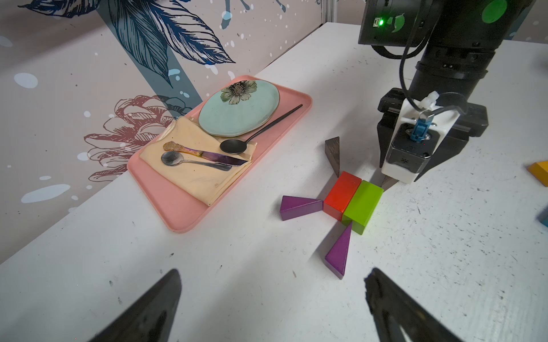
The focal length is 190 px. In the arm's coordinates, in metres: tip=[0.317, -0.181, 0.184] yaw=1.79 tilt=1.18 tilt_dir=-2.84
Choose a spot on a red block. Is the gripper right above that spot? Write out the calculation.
Red block: pixel (335, 203)
Going straight down, the gripper lands at: (304, 314)
Error right in the picture ≈ 0.058 m
Error up in the picture ≈ 0.113 m
Picture right, in the arm's axes = (cos(yaw), sin(yaw)) = (cos(1.79), sin(1.79)) = (-0.217, 0.976)
Picture up, in the arm's axes = (-sin(yaw), cos(yaw)) = (-0.976, -0.217)
Move = error right × picture right + error up × picture up = 0.058 × (-0.217, 0.976) + 0.113 × (-0.976, -0.217) = (-0.123, 0.032) m
New position = tip + move = (0.317, -0.181) + (-0.123, 0.032) = (0.194, -0.149) m
Distance to move = √((-0.123)² + 0.032²) = 0.127 m
Lined up (within 0.02 m)? 0.127 ≥ 0.02, so no
